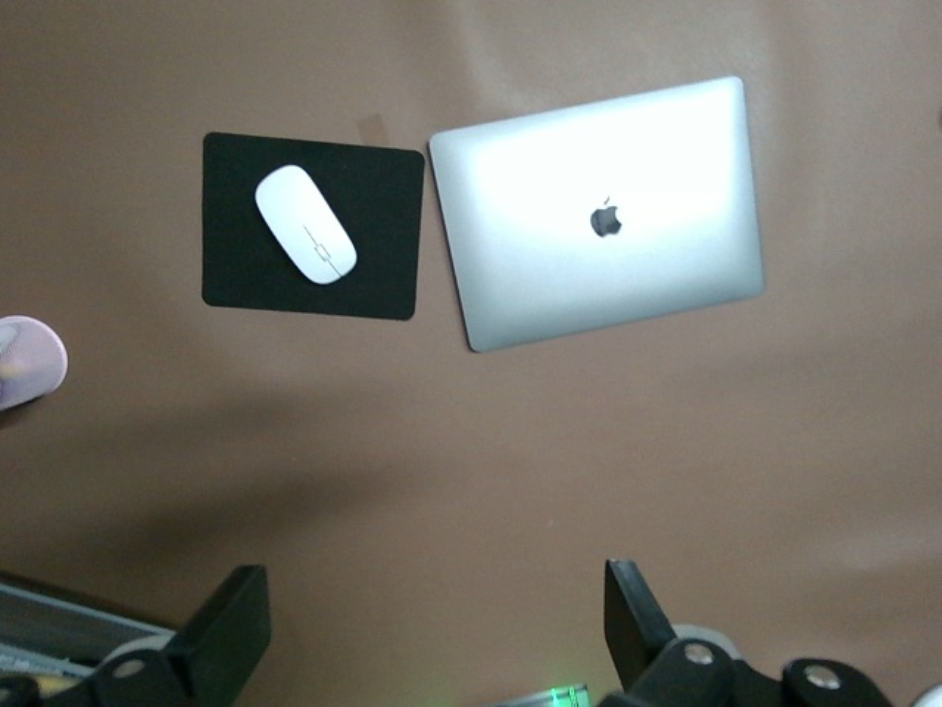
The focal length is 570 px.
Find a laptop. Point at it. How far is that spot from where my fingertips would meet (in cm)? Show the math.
Where the fingertips would meet: at (439, 575), depth ~ 16.4 cm
Laptop: at (599, 214), depth ~ 54.9 cm
Ahead = object depth - fingertip depth = 54.9 - 16.4 = 38.5 cm
Right of the fingertips ~ 13.0 cm
Down from the fingertips ~ -20.3 cm
Straight-line distance = sqrt(ahead**2 + right**2 + down**2) = sqrt(38.5**2 + 13.0**2 + (-20.3)**2) = 45.4 cm
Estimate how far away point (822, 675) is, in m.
0.095
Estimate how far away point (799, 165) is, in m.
0.556
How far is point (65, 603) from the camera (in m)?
0.568
